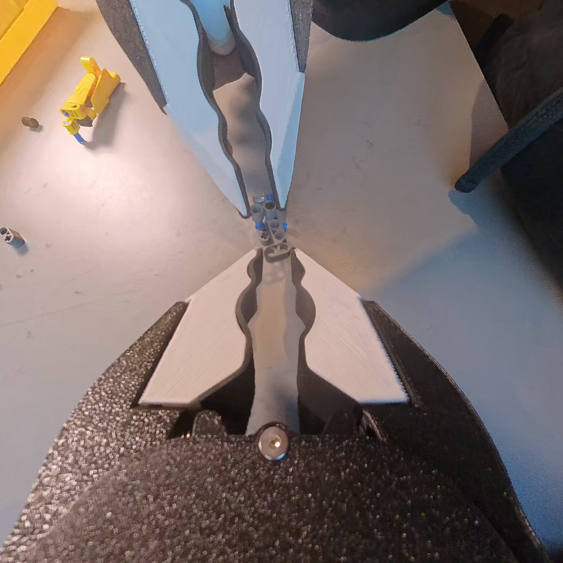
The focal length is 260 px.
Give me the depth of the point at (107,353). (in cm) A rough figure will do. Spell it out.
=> sixteen centimetres
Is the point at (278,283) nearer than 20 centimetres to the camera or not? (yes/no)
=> yes
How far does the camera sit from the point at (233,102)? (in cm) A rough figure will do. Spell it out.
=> twenty-two centimetres
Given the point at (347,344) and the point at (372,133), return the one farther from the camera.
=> the point at (372,133)
